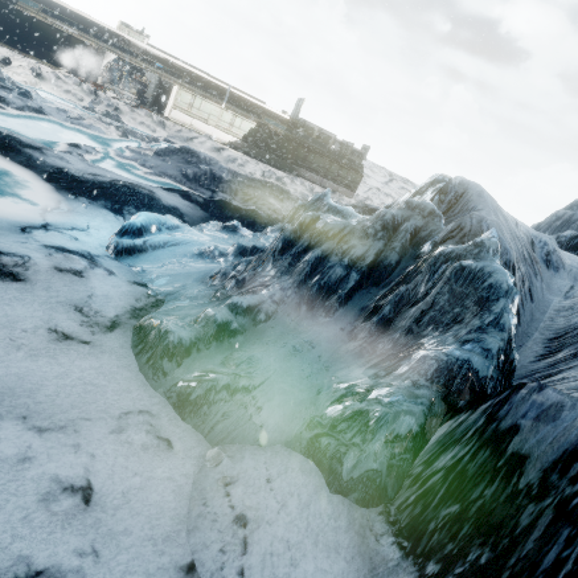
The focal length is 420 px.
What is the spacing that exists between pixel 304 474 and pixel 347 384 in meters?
1.34

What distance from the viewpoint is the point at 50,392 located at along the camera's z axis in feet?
19.7

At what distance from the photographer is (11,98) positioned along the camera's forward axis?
2055 cm

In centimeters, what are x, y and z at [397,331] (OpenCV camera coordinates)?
(172, 65, 657)

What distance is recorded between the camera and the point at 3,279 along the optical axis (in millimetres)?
7564

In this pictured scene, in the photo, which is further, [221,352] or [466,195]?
[466,195]

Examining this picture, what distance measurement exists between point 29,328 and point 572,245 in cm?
1877

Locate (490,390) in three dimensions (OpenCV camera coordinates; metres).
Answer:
(2.64, 1.32, 5.42)

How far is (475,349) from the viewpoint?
5.54 m

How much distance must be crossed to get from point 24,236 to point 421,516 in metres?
9.18

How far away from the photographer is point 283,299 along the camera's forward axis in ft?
25.1

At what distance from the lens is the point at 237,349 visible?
7.04 m

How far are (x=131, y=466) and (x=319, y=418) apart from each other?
240 cm

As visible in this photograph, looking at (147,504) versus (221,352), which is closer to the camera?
(147,504)

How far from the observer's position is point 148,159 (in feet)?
71.9

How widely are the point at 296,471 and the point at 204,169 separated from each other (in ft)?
61.7

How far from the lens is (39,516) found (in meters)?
4.40

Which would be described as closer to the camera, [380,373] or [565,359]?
[380,373]

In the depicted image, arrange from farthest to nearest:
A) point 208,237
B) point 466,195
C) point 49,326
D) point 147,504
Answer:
1. point 208,237
2. point 466,195
3. point 49,326
4. point 147,504

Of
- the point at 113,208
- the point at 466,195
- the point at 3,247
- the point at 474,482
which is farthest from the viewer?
the point at 113,208

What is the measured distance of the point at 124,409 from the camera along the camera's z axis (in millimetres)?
6236

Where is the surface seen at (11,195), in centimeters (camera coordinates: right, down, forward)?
(-742, -255, 1183)

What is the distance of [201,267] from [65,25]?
33.1 meters
